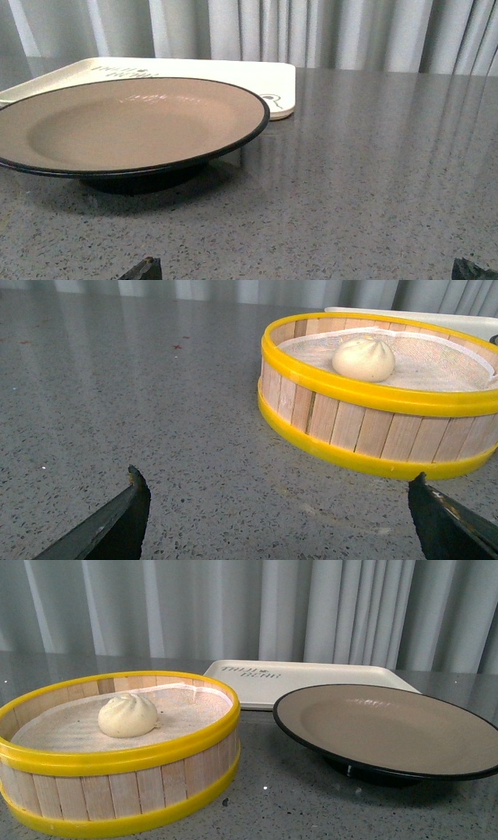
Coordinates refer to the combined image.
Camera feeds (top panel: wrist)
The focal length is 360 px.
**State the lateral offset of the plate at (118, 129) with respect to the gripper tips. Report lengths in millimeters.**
left by 147 millimeters

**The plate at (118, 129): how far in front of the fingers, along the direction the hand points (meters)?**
0.231 meters

